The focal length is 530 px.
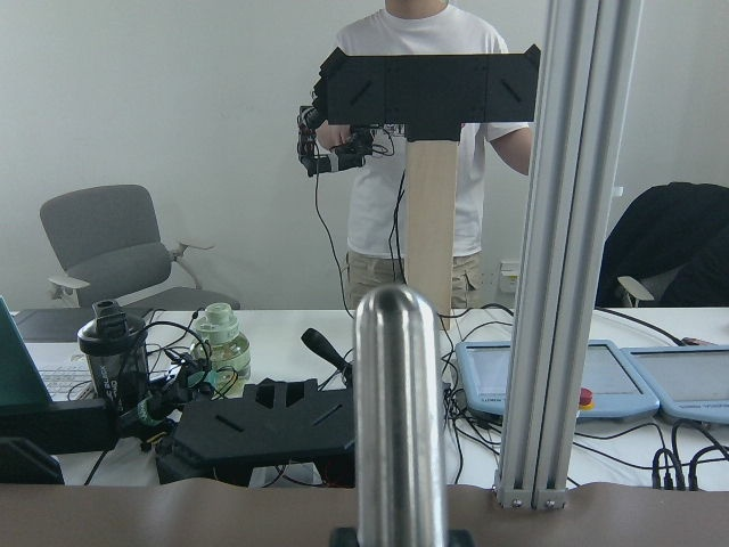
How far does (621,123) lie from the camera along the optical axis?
15.96 inches

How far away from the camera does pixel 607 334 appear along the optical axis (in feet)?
3.601

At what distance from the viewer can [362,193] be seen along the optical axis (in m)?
1.490

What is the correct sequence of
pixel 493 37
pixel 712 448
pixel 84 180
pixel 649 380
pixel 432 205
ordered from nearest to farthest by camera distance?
pixel 712 448
pixel 649 380
pixel 432 205
pixel 493 37
pixel 84 180

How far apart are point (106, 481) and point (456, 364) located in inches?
23.65

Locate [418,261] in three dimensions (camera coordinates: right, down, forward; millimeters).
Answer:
(110, -31, 1091)

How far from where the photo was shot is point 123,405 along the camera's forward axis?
788 mm

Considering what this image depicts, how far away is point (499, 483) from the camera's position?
530 millimetres

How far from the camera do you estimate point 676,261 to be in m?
1.738

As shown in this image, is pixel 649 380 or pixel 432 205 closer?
pixel 649 380

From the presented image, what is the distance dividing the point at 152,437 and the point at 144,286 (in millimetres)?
1539

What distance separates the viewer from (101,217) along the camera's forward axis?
6.709 ft

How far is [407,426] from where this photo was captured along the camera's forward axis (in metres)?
0.105

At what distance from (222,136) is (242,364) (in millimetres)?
1679

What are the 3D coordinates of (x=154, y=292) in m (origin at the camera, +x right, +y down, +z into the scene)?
(-0.928, 0.069, 2.336)

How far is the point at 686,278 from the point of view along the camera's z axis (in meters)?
1.593

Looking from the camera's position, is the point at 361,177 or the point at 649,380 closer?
the point at 649,380

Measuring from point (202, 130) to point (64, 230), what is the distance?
72.8cm

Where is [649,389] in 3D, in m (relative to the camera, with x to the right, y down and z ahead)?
(0.462, 0.183, 0.859)

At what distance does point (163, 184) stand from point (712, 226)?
7.106 ft

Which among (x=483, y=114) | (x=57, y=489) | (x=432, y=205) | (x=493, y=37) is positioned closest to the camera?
(x=57, y=489)

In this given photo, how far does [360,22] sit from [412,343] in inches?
57.67
